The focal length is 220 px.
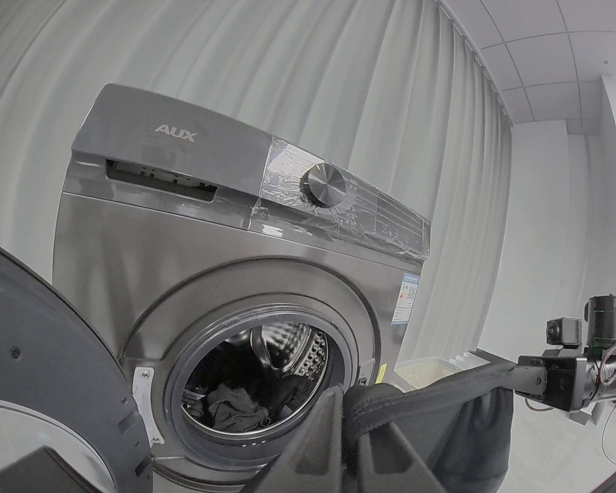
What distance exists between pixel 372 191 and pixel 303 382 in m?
0.516

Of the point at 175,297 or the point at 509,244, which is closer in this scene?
the point at 175,297

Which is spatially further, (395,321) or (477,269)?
(477,269)

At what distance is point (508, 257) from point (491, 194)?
771 millimetres

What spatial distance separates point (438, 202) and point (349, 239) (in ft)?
3.564

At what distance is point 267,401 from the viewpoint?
492 millimetres

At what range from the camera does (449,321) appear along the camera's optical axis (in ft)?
4.557

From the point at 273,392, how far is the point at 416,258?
50.4 centimetres

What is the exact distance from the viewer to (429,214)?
1115 mm

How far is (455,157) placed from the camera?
1.198 meters

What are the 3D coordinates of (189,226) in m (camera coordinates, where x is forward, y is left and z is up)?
(0.234, 0.131, 0.024)

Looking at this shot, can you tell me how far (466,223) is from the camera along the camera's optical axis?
1341mm

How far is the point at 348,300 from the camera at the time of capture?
36.2cm

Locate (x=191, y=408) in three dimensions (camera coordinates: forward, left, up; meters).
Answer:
(0.400, 0.282, -0.357)

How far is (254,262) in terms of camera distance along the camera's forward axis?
0.911 ft

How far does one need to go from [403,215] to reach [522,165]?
8.601 ft

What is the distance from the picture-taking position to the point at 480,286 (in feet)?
5.273

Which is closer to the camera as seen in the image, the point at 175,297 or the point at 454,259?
the point at 175,297

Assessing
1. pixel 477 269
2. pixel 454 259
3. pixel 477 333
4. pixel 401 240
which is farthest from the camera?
pixel 477 333

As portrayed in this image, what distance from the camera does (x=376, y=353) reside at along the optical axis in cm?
41.2

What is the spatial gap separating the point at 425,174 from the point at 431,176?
5.8cm

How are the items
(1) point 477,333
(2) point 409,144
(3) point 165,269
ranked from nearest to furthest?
1. (3) point 165,269
2. (2) point 409,144
3. (1) point 477,333

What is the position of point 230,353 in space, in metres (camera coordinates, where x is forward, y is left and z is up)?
(0.555, 0.223, -0.288)
